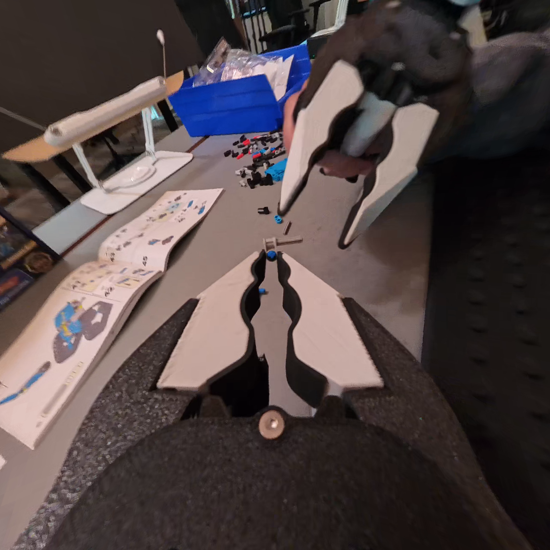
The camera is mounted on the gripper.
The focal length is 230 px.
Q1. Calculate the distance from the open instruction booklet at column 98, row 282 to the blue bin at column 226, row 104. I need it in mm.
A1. ~452mm

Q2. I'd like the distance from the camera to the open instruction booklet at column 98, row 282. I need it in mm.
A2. ~281mm

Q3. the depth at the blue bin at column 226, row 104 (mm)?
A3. ~500mm

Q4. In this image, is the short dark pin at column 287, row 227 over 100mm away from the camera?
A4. yes

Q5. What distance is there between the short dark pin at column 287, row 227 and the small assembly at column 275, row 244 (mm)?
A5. ~154mm

